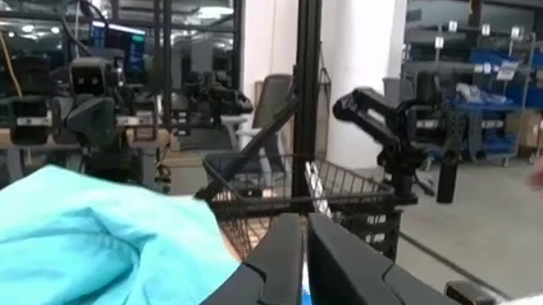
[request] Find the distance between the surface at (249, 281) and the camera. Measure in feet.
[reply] 0.2 ft
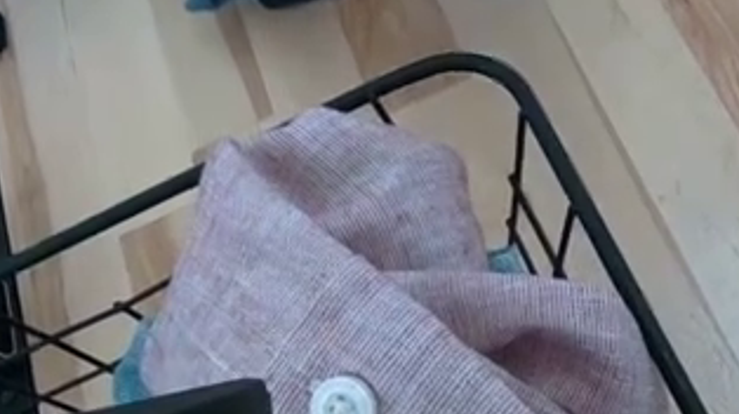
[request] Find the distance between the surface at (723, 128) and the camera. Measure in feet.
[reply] 1.0 ft
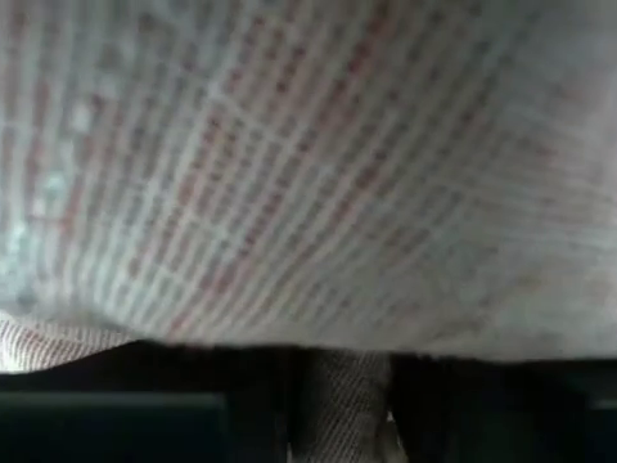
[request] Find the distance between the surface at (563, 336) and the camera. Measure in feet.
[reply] 0.2 ft
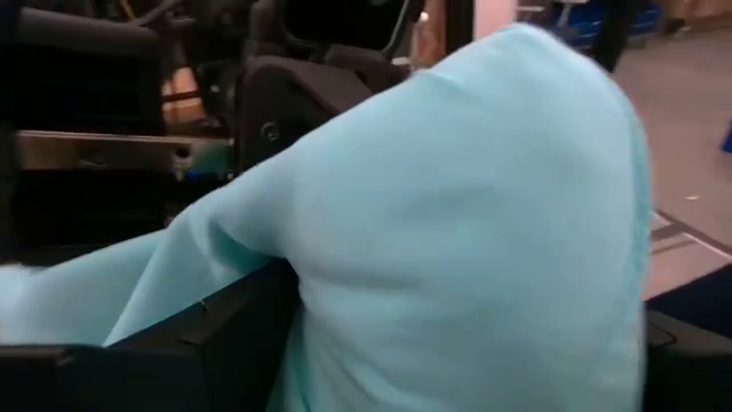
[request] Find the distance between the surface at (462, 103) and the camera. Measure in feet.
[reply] 0.2 ft
